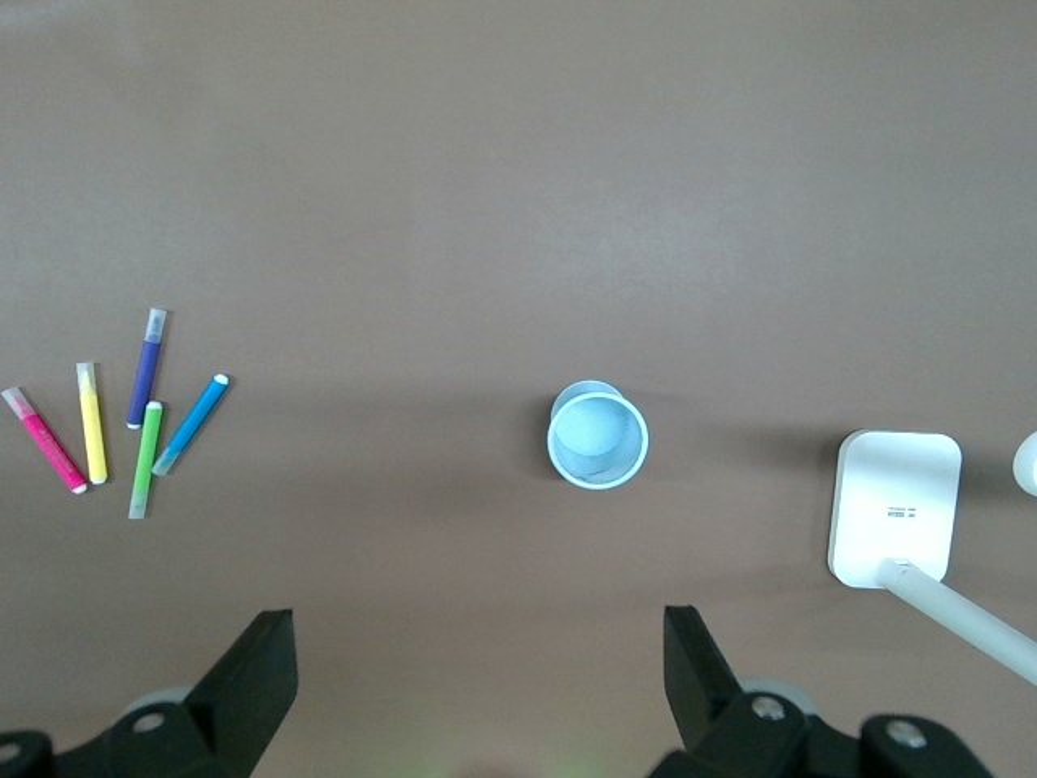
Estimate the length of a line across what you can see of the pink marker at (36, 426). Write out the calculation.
Physical size ≈ 13.4 cm
Endpoints: (9, 389), (82, 491)
Size in the image = sqrt((82 - 9)^2 + (491 - 389)^2) = 125 px
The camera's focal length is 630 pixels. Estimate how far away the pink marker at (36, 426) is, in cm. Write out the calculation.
Depth = focal length * physical size / size in the image = 630 * 13.4 / 125 = 67.5 cm
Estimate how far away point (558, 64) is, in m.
0.614
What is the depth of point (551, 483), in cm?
66.7
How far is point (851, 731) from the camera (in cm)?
68.8
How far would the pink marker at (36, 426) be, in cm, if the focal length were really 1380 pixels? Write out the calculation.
Depth = focal length * physical size / size in the image = 1380 * 13.4 / 125 = 147.9 cm
